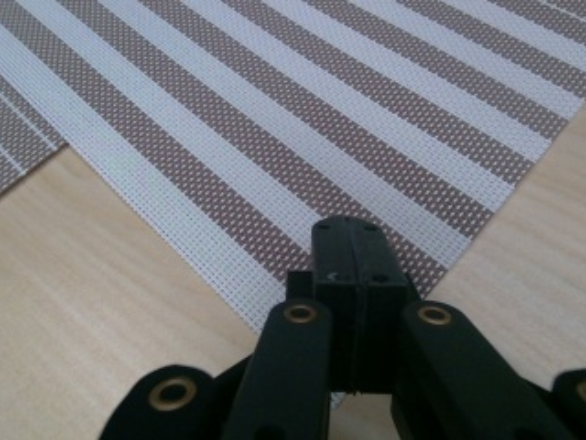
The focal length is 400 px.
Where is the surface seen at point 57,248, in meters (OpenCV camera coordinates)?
(-0.074, 0.009, 0.126)

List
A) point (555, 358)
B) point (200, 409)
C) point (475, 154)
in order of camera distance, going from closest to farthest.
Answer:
point (200, 409) < point (555, 358) < point (475, 154)

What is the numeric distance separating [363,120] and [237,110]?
1.76 inches

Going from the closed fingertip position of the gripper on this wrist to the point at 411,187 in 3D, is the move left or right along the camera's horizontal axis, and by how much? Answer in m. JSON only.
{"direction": "right", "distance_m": 0.025}

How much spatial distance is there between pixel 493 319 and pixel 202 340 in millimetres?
80

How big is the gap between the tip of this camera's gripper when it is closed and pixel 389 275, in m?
0.039

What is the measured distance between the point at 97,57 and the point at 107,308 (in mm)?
102

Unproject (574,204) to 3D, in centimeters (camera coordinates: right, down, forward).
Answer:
(8.5, -0.5, 11.7)

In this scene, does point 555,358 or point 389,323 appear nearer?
point 389,323

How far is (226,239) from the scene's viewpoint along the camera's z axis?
4.81 inches

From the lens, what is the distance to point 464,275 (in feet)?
0.365

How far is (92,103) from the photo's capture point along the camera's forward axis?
0.490ft

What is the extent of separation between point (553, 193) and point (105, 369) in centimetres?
14.0

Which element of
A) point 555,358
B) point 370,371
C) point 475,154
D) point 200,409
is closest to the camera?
point 200,409

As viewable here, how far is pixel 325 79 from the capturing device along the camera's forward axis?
0.145 meters

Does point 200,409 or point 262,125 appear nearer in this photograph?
point 200,409

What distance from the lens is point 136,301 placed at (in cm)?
11.7

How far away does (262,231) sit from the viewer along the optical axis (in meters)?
0.122

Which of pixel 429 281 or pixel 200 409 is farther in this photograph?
pixel 429 281

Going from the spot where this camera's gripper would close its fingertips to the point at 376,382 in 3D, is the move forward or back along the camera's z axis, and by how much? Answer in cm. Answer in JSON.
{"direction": "back", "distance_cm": 3.7}

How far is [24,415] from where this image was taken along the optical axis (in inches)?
4.22

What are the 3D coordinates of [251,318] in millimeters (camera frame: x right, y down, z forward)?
(-11, 27, 112)

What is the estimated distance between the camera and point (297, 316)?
70 millimetres

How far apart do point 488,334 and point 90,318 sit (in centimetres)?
11.1

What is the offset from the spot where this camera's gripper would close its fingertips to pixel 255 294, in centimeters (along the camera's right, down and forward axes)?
(-2.2, 1.5, 0.2)

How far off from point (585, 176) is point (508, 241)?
0.113 feet

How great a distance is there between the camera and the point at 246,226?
0.405ft
